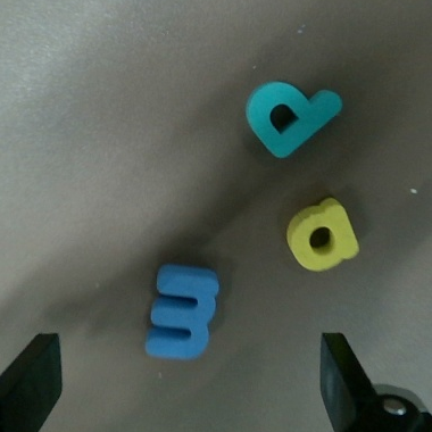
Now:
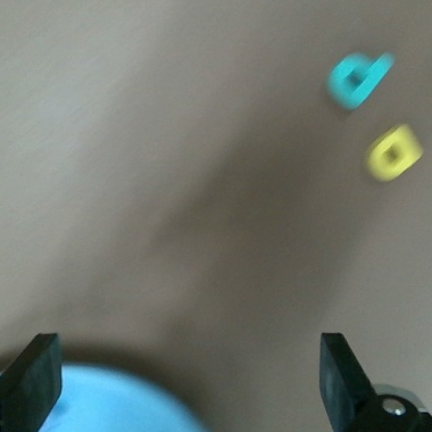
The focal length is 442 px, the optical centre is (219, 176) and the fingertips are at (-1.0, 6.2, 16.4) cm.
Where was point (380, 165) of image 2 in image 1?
[305, 248]
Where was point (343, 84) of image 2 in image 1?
[267, 119]
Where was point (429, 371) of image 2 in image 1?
out of view
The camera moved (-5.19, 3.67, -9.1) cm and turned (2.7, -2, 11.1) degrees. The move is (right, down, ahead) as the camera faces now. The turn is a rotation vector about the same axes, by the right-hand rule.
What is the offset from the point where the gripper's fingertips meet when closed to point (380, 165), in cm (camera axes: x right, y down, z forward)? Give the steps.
Match in image 1: (305, 248)
Lens distortion: small
With the camera's turn undone = (305, 248) rotated by (-2.7, 2, -11.1) degrees = (336, 250)
Disparity in y = 250 − 165 = 85 px
Pixels from centre = 250 − 176 = 74 px
Depth = (focal length × move down − pixels from centre × move ahead) / disparity = (442 × 3.67 − 74 × (-9.1)) / 85 = (1622.14 − (-673.4)) / 85 = 2295.54 / 85 = 27.0 cm
Right of the camera = (x − centre x) × depth / focal length = (380 − 219) × 27.0 / 442 = 9.8 cm
Down from the camera = (y − centre y) × depth / focal length = (165 − 176) × 27.0 / 442 = -0.7 cm
Offset = (right, down, depth) − fingertips = (9.8, -0.7, 27.0) − (-1.0, 6.2, 16.4) = (10.8, -6.9, 10.6) cm
Would the fingertips close on that exact spot? no
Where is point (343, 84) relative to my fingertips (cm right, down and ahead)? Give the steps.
Match in image 1: (267, 119)
Lens distortion: small
With the camera's turn undone = (267, 119) rotated by (-2.7, 2, -11.1) degrees = (272, 130)
Disparity in x = 272 − 343 = -71 px
Pixels from centre = 272 − 219 = 53 px
Depth = (focal length × move right − pixels from centre × move ahead) / disparity = (442 × (-5.19) − 53 × (-9.1)) / (-71) = (-2293.98 − (-482.3)) / (-71) = -1811.68 / (-71) = 25.5 cm
Right of the camera = (x − centre x) × depth / focal length = (343 − 219) × 25.5 / 442 = 7.2 cm
Down from the camera = (y − centre y) × depth / focal length = (84 − 176) × 25.5 / 442 = -5.3 cm
Offset = (right, down, depth) − fingertips = (7.2, -5.3, 25.5) − (-1.0, 6.2, 16.4) = (8.2, -11.5, 9.1) cm
Would the fingertips close on that exact spot? no
